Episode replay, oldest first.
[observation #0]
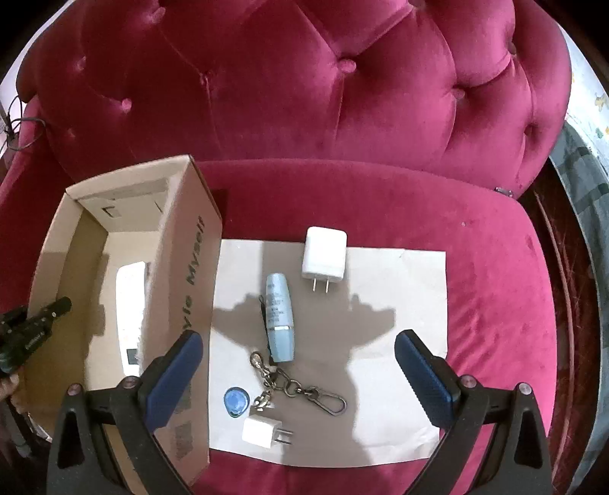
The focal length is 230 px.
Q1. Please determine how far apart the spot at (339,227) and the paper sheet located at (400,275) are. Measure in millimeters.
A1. 91

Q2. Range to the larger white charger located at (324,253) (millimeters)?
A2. 236

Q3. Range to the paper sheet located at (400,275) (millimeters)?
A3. 247

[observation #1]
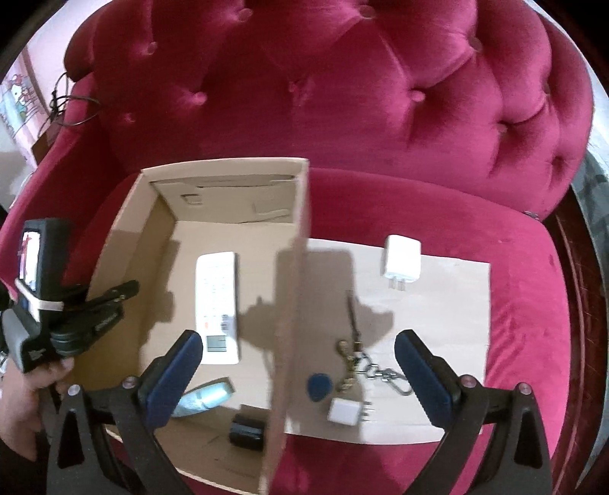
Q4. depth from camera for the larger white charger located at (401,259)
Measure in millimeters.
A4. 264

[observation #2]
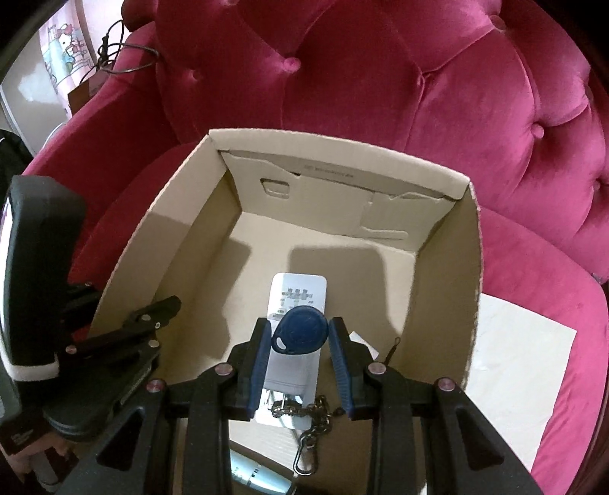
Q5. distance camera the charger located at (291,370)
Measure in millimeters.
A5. 150

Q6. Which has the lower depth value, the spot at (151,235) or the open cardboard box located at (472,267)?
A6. open cardboard box located at (472,267)

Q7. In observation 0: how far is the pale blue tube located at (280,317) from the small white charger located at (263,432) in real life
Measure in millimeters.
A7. 113

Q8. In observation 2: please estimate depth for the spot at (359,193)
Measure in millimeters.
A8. 185

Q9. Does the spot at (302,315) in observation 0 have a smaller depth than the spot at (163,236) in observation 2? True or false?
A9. false

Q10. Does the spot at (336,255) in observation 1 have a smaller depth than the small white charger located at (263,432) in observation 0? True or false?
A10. false

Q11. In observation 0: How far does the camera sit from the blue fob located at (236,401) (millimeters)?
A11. 205

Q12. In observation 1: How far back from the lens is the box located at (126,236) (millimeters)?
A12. 221

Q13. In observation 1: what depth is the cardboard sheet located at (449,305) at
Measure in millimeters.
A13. 258

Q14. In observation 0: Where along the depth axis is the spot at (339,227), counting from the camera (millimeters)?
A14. 279

